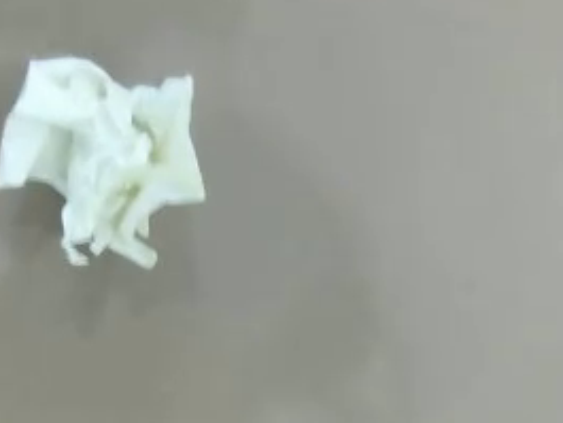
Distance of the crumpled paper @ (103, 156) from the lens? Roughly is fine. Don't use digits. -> Eight inches
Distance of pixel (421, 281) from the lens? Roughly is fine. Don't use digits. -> Ten inches
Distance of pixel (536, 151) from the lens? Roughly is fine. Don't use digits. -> Ten inches
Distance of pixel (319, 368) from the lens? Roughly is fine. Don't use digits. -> Ten inches
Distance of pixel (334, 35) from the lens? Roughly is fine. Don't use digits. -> Ten inches
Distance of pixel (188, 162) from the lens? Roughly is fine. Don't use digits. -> Nine inches
